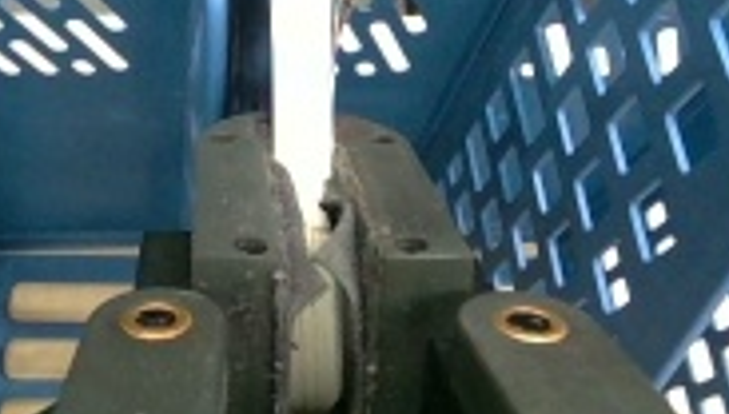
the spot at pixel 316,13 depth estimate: 100 millimetres
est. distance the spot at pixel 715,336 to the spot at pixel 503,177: 104 millimetres
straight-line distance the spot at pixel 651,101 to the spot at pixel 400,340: 101 millimetres
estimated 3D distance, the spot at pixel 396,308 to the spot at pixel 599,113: 115 millimetres
